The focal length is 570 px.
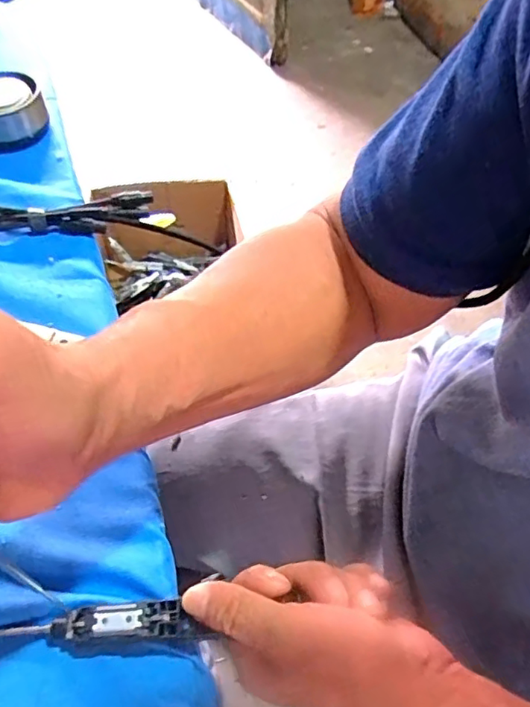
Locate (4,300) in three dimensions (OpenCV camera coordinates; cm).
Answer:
(-18.2, -3.3, 39.5)

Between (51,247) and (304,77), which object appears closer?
(51,247)

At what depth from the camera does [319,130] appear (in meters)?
1.610

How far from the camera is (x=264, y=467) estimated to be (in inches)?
17.12

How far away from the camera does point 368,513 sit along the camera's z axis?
408mm

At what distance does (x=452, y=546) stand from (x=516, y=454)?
0.079 metres

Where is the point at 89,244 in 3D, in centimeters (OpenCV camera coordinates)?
(-13.6, -7.8, 44.3)

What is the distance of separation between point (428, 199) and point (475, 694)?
0.218 meters

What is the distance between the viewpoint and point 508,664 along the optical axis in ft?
0.966

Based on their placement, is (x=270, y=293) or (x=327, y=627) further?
(x=270, y=293)

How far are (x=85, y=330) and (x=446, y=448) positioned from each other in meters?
0.249

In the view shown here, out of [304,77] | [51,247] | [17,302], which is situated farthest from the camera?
[304,77]

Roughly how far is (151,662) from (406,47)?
192.9 centimetres

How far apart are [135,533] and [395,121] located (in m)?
0.254

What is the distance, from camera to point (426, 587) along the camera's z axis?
333mm

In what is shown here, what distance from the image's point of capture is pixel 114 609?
263 mm

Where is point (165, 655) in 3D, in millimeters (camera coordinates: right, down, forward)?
(-50, 153, 265)

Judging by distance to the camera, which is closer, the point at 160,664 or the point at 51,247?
the point at 160,664

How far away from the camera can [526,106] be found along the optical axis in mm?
230

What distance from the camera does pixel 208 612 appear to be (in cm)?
25.8

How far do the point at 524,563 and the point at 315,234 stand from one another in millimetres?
211

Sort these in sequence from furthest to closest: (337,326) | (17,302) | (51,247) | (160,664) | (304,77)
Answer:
(304,77) > (51,247) > (17,302) > (337,326) > (160,664)

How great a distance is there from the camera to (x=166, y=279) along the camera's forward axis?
1.227 m
